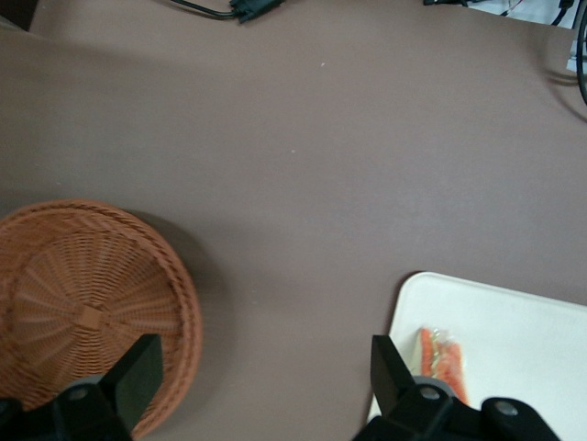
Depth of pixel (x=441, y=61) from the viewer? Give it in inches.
approx. 17.1 in

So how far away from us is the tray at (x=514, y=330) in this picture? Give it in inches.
approx. 17.7 in

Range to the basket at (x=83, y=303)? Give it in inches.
approx. 17.3 in

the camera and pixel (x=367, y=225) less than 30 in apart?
yes

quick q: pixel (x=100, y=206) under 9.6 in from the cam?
no

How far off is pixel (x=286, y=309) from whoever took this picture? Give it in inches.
approx. 17.9 in

